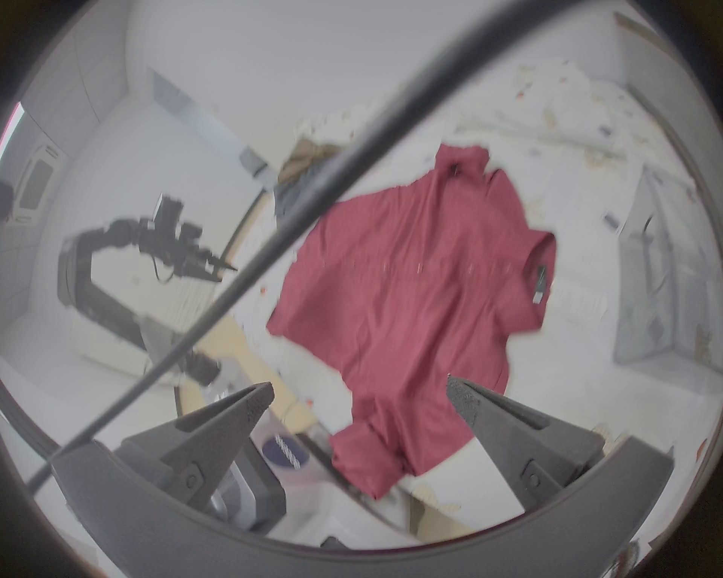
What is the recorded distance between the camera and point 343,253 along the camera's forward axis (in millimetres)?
495

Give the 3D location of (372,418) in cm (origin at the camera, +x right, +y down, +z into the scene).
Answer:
(1.8, 20.4, 27.7)

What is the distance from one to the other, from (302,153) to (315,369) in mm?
796

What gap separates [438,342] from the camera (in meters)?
0.273

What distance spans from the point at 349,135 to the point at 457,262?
92.4cm

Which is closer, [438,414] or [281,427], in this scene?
[438,414]

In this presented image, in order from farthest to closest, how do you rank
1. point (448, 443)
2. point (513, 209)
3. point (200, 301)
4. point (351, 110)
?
point (200, 301) > point (351, 110) > point (513, 209) > point (448, 443)

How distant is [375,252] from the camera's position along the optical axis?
0.440 meters

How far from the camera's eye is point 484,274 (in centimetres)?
26.8

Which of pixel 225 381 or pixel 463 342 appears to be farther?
pixel 225 381

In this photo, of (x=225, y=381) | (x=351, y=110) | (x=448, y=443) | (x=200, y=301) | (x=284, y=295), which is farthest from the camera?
(x=200, y=301)

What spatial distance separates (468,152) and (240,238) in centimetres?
330.5

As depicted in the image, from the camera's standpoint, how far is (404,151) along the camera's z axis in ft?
1.821

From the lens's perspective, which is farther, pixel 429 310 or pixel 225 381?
pixel 225 381

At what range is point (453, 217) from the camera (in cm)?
34.2

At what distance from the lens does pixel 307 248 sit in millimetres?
602

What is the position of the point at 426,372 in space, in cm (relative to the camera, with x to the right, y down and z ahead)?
(9.6, 12.1, 26.6)

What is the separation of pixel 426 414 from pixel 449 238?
294mm

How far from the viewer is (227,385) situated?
40.7cm

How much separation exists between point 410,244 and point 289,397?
96.1 cm

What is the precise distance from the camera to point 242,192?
280.7cm

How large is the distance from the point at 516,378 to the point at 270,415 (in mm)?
430

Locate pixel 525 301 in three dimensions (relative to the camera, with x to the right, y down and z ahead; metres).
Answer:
(0.210, 0.014, 0.205)
